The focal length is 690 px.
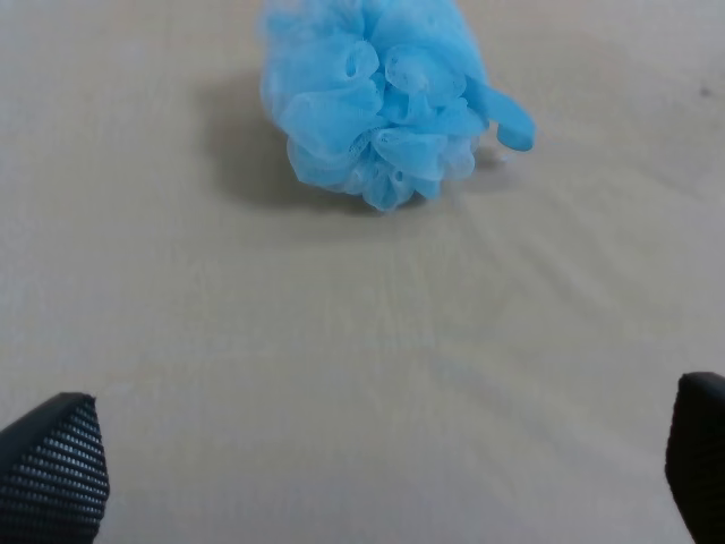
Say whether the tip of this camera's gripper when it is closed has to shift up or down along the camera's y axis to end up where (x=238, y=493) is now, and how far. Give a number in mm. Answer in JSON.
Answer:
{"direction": "down", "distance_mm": 82}

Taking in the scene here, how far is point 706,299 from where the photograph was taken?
413 mm

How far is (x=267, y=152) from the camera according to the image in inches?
18.55

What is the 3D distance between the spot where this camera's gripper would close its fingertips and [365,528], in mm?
239

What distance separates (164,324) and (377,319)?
0.122 meters

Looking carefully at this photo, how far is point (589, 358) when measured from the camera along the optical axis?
390 mm

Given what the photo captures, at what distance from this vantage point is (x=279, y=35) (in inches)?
15.28

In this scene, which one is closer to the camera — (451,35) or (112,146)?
(451,35)

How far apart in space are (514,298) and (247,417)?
0.169 m

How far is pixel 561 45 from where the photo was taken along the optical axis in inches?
21.03

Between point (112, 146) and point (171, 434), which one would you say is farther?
point (112, 146)

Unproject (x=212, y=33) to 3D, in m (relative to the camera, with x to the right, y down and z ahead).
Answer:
(-0.118, -0.184, 0.535)

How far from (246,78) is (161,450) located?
0.279 m

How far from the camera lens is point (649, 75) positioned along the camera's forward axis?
1.698ft

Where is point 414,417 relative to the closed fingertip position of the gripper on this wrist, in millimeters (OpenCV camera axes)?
(22, 49, 250)

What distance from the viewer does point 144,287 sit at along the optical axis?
1.350 feet

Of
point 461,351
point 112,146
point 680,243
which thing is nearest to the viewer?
point 461,351

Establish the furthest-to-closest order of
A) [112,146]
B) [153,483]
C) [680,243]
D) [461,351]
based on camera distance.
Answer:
[112,146] → [680,243] → [461,351] → [153,483]

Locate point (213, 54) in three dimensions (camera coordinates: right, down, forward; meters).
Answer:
(-0.115, -0.164, 0.523)

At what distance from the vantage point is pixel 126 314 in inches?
15.83

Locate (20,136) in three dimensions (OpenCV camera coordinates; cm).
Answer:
(-23.5, -9.3, 47.6)

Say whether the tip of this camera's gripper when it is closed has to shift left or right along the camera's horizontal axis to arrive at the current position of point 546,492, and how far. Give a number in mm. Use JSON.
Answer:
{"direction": "right", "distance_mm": 87}

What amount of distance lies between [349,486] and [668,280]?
22.8 cm

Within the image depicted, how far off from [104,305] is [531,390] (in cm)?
24.8

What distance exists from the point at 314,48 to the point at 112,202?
0.560 ft

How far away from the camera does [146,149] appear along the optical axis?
471 mm

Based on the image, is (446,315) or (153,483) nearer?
(153,483)
